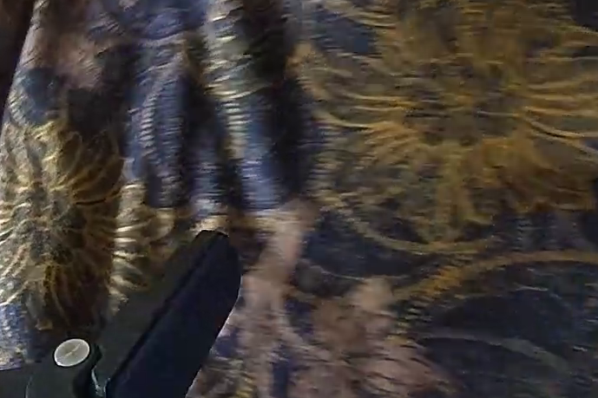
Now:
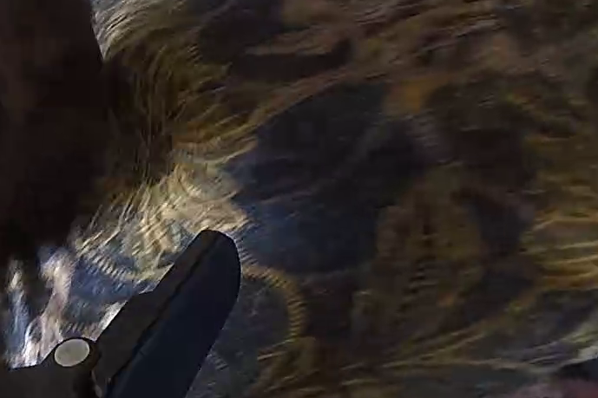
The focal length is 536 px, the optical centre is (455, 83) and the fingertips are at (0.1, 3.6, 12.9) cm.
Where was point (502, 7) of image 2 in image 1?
out of view
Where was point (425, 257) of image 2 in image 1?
out of view
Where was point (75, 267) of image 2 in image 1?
[318, 224]
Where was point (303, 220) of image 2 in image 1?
out of view
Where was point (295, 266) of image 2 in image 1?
out of view
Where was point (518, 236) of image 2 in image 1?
out of view
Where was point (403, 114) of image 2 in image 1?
out of view
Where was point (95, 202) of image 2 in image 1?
[364, 150]
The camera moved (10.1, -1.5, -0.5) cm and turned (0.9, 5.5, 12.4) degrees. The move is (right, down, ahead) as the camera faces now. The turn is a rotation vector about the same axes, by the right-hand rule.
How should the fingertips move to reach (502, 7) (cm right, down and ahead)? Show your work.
Match in image 1: out of view, so can't triangulate
Estimated depth ≈ 17.1 cm
Right of the camera = (x − centre x) × depth ÷ focal length = (502 − 455) × 17.1 ÷ 536 = 1.5 cm
Down from the camera = (y − centre y) × depth ÷ focal length = (7 − 83) × 17.1 ÷ 536 = -2.4 cm
From the fingertips = (right, down, depth) − fingertips = (1.5, -2.4, 17.1) − (0.1, 3.6, 12.9) = (1.4, -6.0, 4.2) cm
Is that point where the fingertips would close? no
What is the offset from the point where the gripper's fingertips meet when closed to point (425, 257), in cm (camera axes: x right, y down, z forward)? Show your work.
Match in image 1: out of view, so can't triangulate
Estimated depth ≈ 13.9 cm
Right of the camera ≈ -0.8 cm
Down from the camera ≈ 4.7 cm
From the fingertips = (right, down, depth) − fingertips = (-0.8, 4.7, 13.9) − (0.1, 3.6, 12.9) = (-0.9, 1.1, 1.0) cm
Is that point where the fingertips would close? maybe
